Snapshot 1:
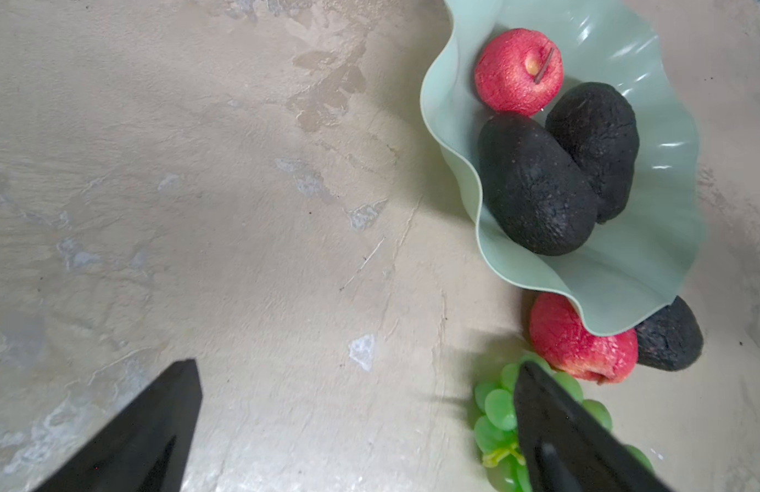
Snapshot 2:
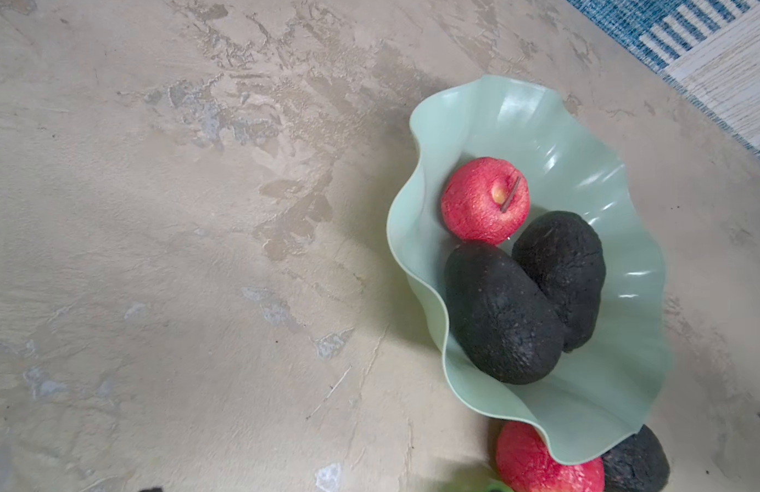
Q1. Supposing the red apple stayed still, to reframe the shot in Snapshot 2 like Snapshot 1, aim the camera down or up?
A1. down

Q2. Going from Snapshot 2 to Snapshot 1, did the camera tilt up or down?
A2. down

